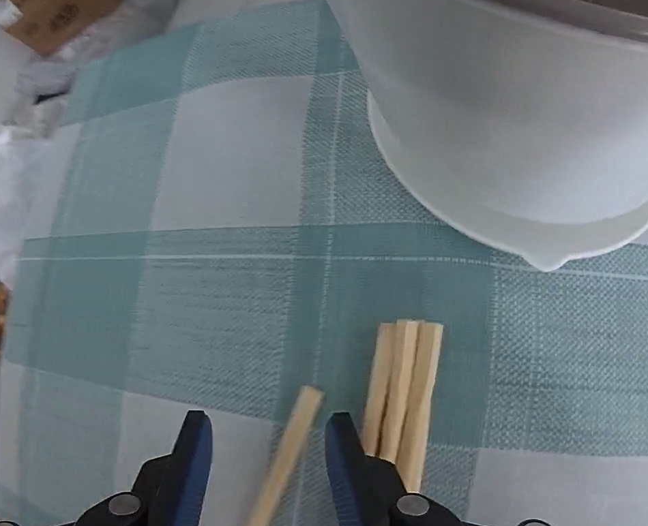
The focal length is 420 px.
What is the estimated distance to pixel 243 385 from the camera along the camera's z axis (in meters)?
0.137

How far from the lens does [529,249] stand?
11.0cm

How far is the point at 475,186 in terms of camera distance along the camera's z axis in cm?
10.5

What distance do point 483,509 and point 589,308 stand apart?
69 mm

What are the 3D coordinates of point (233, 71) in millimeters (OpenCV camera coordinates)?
(-39, -90, 178)

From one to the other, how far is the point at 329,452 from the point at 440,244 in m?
0.072

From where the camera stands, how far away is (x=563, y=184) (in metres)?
0.081

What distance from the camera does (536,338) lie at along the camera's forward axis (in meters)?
0.115

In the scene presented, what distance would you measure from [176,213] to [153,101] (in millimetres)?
71

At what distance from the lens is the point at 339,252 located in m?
0.141

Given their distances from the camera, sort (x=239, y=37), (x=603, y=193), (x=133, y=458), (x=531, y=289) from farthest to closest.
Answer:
1. (x=239, y=37)
2. (x=133, y=458)
3. (x=531, y=289)
4. (x=603, y=193)

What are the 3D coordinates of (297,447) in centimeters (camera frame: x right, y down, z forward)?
(-0.8, 5.9, 12.5)

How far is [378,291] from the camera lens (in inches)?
5.24

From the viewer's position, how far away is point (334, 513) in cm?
11.7

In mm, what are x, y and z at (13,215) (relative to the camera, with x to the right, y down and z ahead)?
(-572, -109, 631)

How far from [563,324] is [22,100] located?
115.7 cm

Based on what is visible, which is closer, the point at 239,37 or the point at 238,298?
the point at 238,298

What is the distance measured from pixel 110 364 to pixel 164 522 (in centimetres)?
10.7

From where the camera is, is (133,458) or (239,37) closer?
(133,458)

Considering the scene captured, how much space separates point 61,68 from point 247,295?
97.9cm

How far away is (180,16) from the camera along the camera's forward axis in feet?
2.813

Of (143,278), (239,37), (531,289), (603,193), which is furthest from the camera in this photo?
(239,37)
